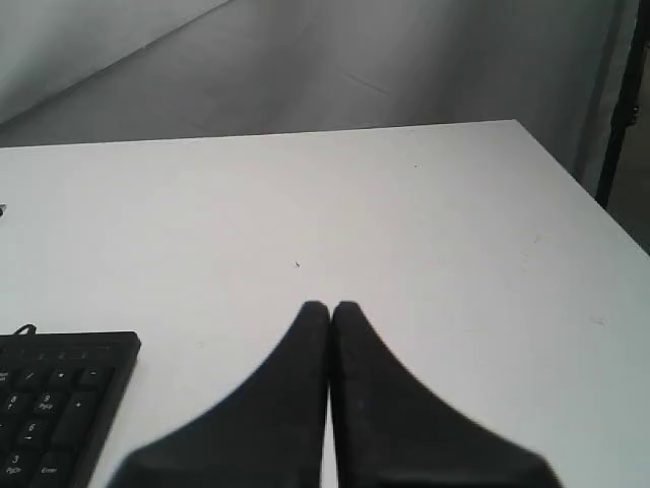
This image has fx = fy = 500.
the keyboard @ 64,381 offset from fingertips: Left by 15 centimetres / down by 11 centimetres / forward by 14 centimetres.
